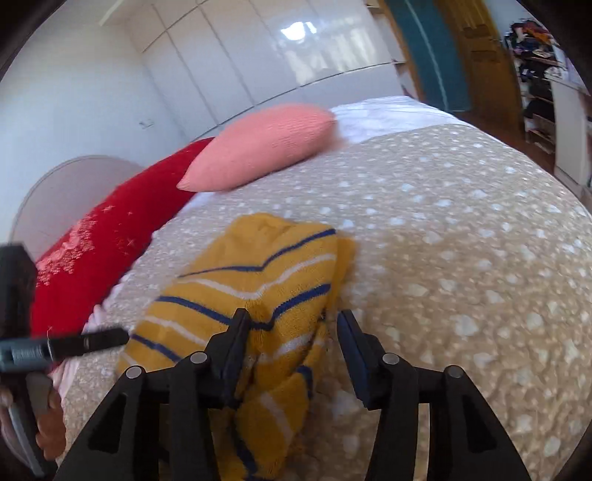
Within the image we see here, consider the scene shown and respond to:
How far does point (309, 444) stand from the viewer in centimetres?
11.1

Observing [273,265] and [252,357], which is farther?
[273,265]

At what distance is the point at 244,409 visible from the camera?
87mm

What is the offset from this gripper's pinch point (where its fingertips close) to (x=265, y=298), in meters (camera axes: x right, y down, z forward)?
(-0.018, -0.010, 0.008)

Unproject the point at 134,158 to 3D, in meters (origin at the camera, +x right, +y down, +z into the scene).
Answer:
(-1.329, -0.812, 1.446)

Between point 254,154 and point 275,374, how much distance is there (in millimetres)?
480

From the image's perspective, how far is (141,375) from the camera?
61 mm

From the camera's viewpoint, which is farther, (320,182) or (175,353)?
(320,182)

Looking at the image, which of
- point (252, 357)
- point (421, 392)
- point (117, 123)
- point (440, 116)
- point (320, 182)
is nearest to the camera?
point (421, 392)

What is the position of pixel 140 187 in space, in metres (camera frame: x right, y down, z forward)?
(-0.510, -0.226, 0.615)

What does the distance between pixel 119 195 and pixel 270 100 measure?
1.654 meters

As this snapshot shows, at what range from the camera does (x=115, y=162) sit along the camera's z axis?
4.096ft

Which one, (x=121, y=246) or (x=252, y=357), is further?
(x=121, y=246)

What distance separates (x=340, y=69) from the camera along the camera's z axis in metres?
1.394

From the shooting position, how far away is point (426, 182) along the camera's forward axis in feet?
0.844

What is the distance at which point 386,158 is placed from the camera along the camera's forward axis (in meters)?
0.355

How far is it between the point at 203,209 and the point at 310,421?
1.761ft

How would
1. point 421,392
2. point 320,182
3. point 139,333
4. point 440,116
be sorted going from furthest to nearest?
point 440,116
point 320,182
point 139,333
point 421,392

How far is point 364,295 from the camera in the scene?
0.611ft

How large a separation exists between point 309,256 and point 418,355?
4.07 inches

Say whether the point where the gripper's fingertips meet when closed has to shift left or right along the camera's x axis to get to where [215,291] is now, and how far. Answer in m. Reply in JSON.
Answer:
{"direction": "left", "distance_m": 0.057}

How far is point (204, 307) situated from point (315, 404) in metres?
0.105

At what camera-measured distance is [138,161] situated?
4.891ft

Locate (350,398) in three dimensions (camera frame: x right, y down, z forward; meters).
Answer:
(0.040, 0.097, 0.128)

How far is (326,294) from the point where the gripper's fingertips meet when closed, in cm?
2.3

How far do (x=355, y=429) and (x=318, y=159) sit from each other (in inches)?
19.68

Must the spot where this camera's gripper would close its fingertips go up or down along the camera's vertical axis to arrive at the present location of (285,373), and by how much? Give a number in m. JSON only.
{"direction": "down", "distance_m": 0.021}
